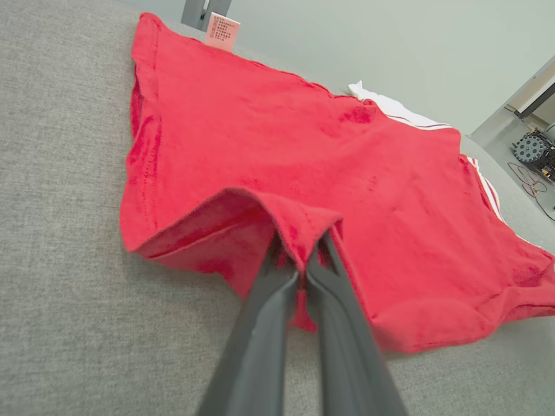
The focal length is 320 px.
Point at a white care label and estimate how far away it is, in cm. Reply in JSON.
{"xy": [221, 33], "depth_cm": 29.0}
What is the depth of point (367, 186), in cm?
27.7
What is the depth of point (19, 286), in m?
0.12
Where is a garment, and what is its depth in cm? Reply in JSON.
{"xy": [264, 155], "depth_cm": 23.9}
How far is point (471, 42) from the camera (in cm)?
80.3
